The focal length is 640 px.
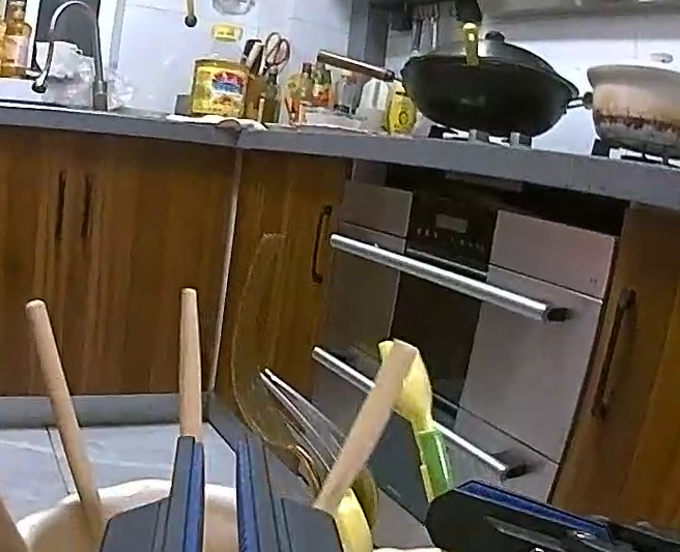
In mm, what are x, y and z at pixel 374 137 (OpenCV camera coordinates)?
(62, -230, 1052)

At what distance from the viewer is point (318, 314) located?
123.3 centimetres

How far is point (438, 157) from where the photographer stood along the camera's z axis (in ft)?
3.017

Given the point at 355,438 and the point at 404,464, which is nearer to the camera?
the point at 355,438

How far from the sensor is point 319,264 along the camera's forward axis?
123.1 cm

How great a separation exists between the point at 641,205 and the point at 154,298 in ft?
3.824

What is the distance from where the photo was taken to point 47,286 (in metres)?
1.358

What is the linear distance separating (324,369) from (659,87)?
0.775 m

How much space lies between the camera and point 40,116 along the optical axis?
1258 millimetres

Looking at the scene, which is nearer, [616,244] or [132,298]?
[616,244]

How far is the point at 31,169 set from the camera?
1.285m

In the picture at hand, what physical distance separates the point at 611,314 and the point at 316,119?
1.053 metres

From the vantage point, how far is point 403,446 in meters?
0.997

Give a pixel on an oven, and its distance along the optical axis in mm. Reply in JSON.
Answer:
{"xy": [461, 310], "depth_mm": 909}

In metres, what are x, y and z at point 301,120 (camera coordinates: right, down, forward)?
(-0.100, -0.433, 1.748)

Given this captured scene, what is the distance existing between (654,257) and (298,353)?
791mm

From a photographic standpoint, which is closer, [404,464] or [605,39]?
[404,464]

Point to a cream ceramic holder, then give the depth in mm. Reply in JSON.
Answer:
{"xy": [57, 538], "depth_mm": 139}

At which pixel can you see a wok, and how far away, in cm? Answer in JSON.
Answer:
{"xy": [492, 82], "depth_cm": 112.4}

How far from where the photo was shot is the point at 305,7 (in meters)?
1.886
